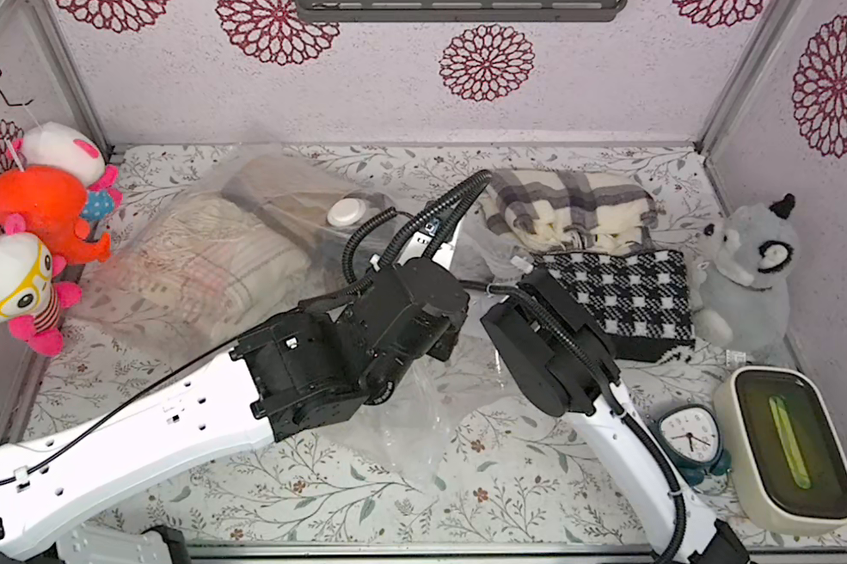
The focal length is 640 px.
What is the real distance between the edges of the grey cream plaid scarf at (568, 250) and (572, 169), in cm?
15.2
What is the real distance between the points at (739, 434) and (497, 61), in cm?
68.6
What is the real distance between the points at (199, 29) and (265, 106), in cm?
19.0
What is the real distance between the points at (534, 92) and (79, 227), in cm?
82.5
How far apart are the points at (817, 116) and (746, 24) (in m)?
0.200
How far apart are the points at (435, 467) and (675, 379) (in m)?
0.378
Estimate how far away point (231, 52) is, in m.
1.113
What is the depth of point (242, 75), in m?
1.151
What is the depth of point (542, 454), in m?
0.869
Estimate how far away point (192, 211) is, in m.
1.022
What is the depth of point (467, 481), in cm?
84.7
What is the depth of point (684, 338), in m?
0.918
